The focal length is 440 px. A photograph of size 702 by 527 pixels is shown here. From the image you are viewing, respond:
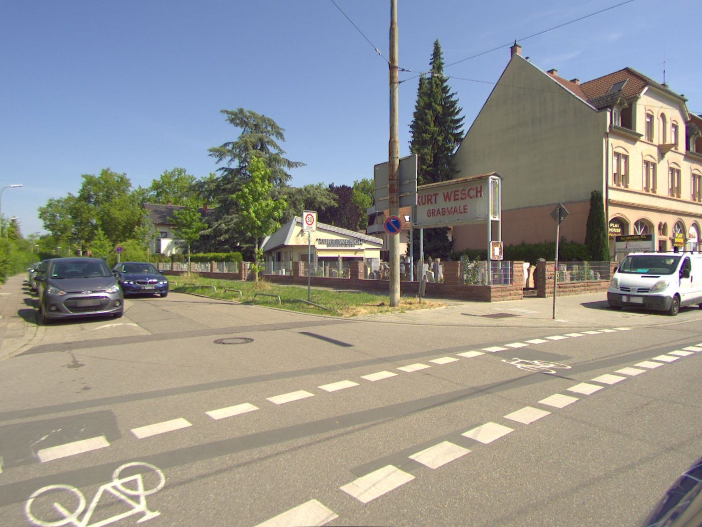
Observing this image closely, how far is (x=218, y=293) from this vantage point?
17069 mm

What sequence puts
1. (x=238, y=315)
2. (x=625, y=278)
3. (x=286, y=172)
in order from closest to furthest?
(x=238, y=315) → (x=625, y=278) → (x=286, y=172)

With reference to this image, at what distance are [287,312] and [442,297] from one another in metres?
6.68

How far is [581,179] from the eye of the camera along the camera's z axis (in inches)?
1095

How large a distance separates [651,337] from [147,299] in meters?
15.3

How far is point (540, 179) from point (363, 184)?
20.6 metres

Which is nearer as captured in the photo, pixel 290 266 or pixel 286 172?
pixel 290 266

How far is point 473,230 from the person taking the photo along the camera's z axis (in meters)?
34.3

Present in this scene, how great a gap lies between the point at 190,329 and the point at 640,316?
39.4 feet

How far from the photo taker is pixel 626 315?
12523 millimetres

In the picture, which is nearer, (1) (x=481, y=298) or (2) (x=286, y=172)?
(1) (x=481, y=298)

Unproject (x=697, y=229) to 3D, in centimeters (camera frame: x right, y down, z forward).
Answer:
(2702, -253, 3429)

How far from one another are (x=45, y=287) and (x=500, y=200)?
2920cm

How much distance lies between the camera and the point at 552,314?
12311 mm

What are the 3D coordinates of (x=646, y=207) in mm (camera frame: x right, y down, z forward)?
(19635, -3589, 29143)

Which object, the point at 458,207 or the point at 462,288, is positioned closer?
the point at 462,288

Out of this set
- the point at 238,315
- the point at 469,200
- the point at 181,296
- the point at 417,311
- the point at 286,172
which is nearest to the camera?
the point at 238,315

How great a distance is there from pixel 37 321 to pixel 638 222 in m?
33.1

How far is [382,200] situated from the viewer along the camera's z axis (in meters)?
61.2

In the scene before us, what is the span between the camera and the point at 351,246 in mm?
30423

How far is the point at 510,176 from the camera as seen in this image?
3330 centimetres

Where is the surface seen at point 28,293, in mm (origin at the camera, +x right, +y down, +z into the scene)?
(-7073, 632, 9480)

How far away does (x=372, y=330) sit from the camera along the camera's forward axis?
30.5ft
